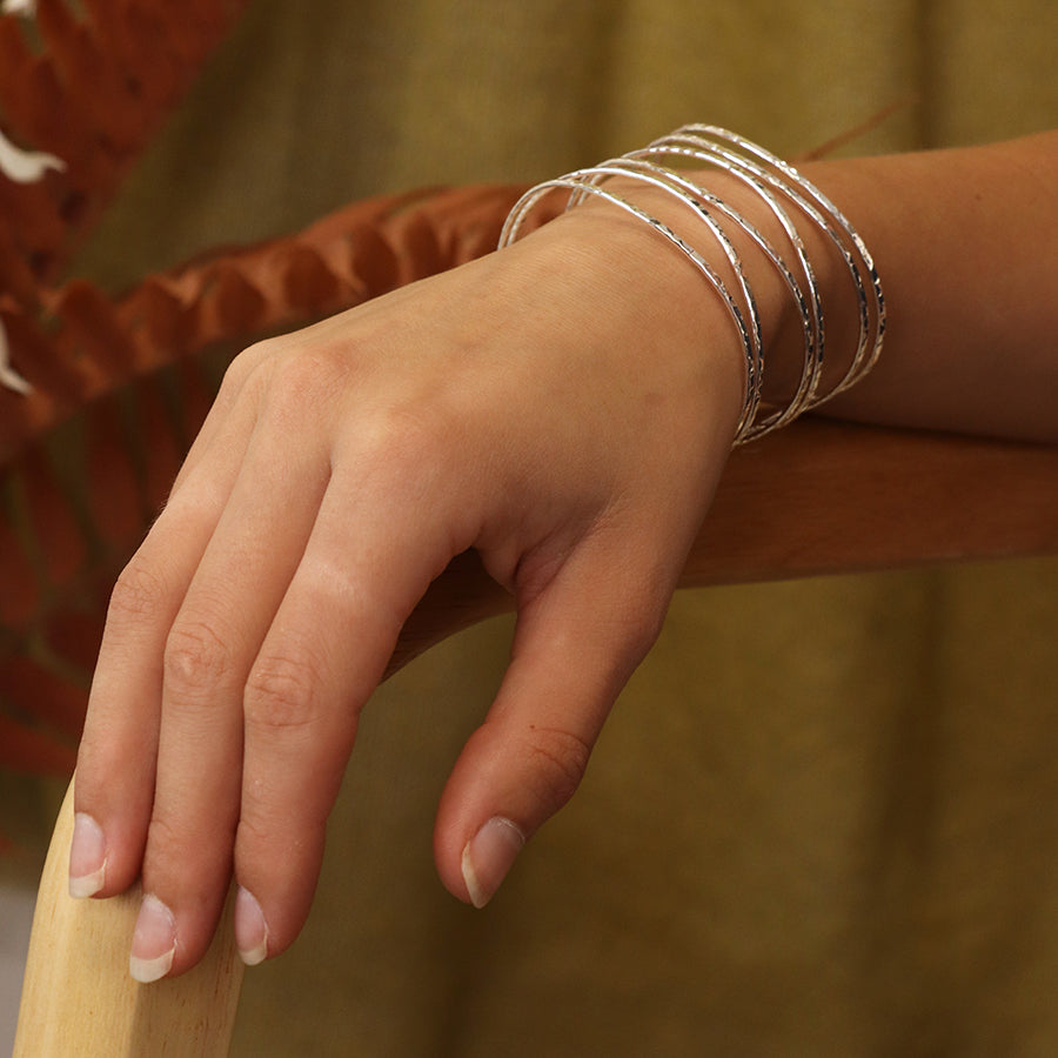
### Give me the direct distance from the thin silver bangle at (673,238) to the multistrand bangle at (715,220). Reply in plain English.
Measured point to point, the thin silver bangle at (673,238) and the multistrand bangle at (715,220) are 1.3 cm apart.

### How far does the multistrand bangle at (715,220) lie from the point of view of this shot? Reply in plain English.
As far as I can tell, the multistrand bangle at (715,220) is 31.2 cm from the camera.

